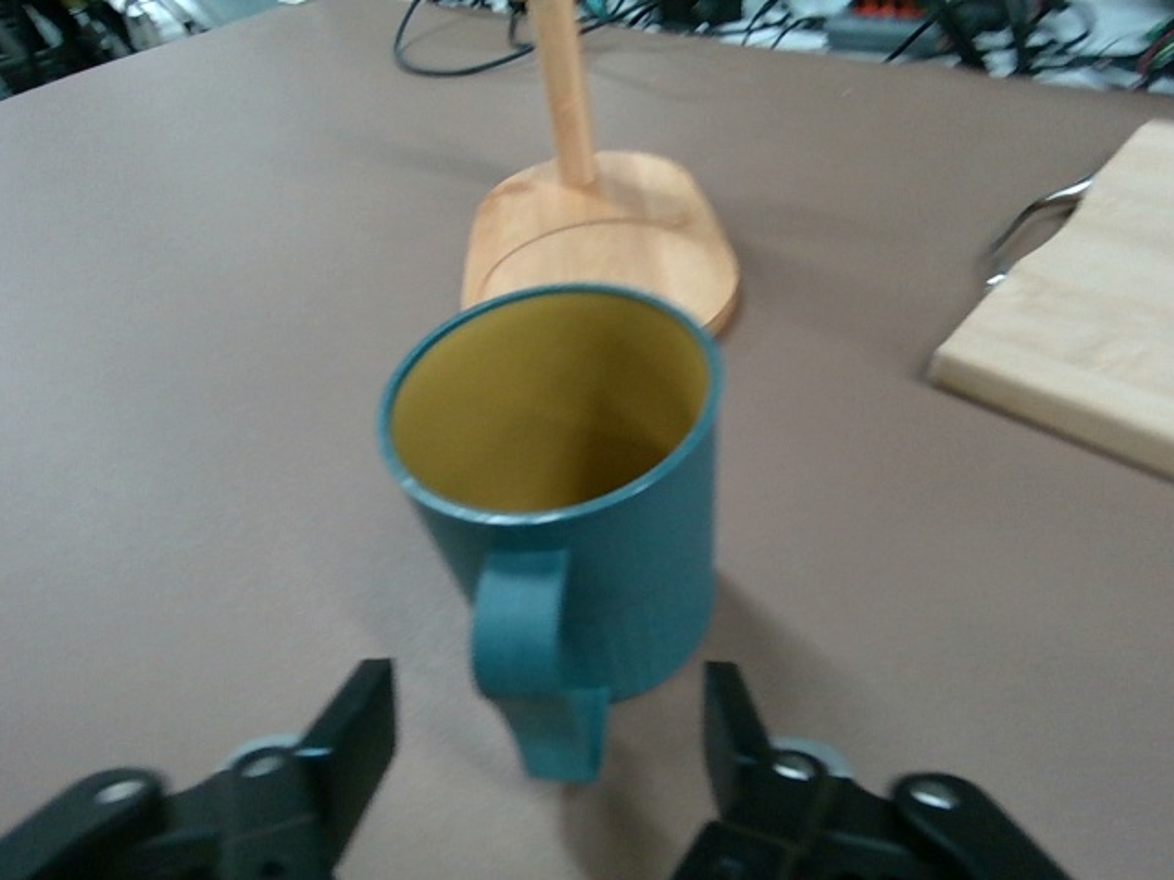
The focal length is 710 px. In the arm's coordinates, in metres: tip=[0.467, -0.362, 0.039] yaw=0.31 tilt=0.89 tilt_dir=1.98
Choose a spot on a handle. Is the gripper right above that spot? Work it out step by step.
Handle: pixel (542, 670)
Spot straight below the gripper: (548, 716)
Error right in the picture ~ 0.005 m
Error up in the picture ~ -0.005 m (measured in the arm's xy plane; from this camera angle, the point appears above the landing spot)
Picture right, in the arm's axes = (cos(yaw), sin(yaw)) = (cos(0.31), sin(0.31)) = (0.952, 0.305)
Picture up, in the arm's axes = (-sin(yaw), cos(yaw)) = (-0.305, 0.952)
Move = error right * picture right + error up * picture up = 0.005 * (0.952, 0.305) + (-0.005) * (-0.305, 0.952) = (0.006, -0.003) m
Goal = tip + move = (0.467, -0.362) + (0.006, -0.003) = (0.473, -0.365) m
Length of the move = sqrt(0.006**2 + (-0.003)**2) = 0.007 m
Lined up (within 0.02 m)? 0.007 < 0.02, so yes
